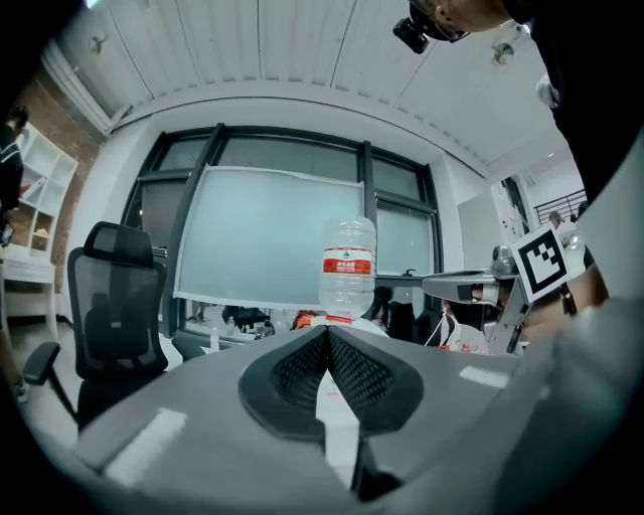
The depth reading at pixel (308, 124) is 127 centimetres.
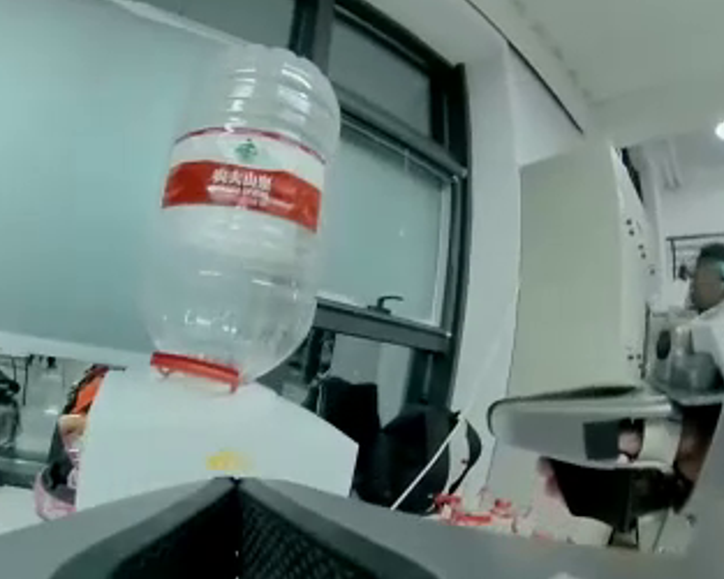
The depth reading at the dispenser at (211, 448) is 28 centimetres.
